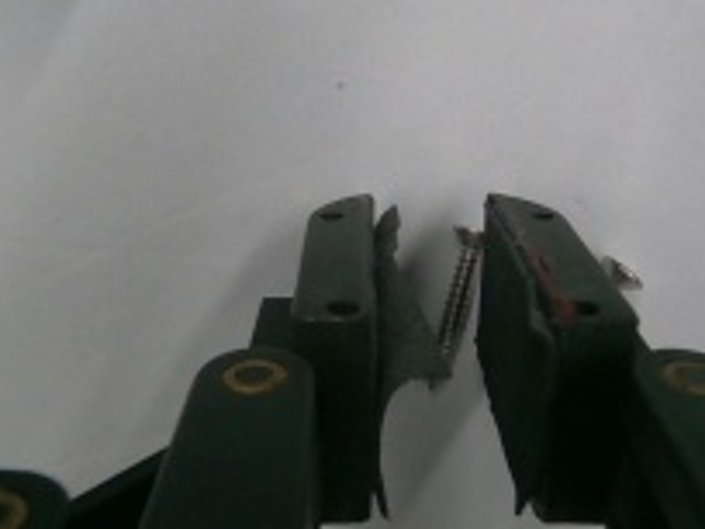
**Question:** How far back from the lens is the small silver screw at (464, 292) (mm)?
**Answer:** 108

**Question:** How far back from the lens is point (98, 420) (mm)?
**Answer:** 111

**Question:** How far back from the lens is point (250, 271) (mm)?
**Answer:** 112

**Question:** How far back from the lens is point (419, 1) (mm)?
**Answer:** 112

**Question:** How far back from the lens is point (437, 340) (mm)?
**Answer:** 108

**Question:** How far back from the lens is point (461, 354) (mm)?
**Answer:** 111

